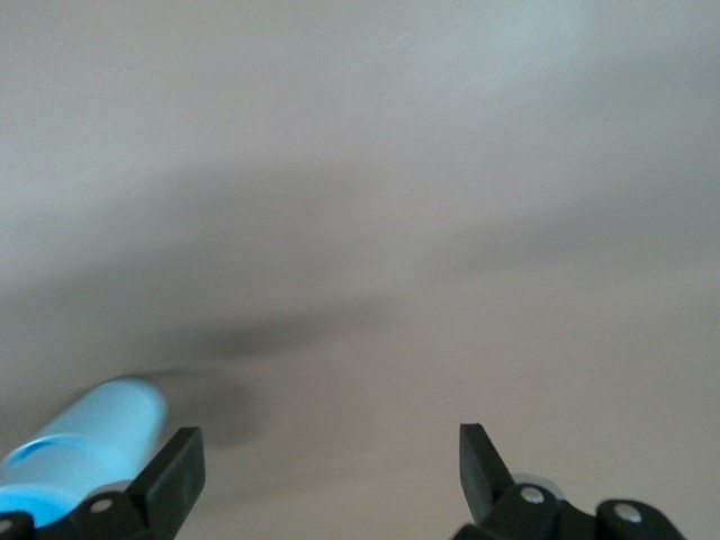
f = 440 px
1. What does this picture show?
It shows a close view of a plain greyish surface with a light blue cylindrical object near the black fingers of a gripper.
2. What's the straight distance from the spot at pixel <36, 504> over to the blurred blue cup at <84, 449> (centimeters)?
4.4
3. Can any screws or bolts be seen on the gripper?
Yes, a few round ones.
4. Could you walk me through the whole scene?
Two black gripper fingers reach in from the bottom edge over a plain, pale grey-beige surface. A light blue, rounded object sits at the lower left, partly behind the left finger. Soft shadows stretch across the surface, and the rest of it is empty.
5. Distance of the blurred blue cup at <84, 449> from the lens (centimeters)?
25.7
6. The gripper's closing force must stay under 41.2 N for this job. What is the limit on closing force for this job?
The closing force must stay under 41.2 N.
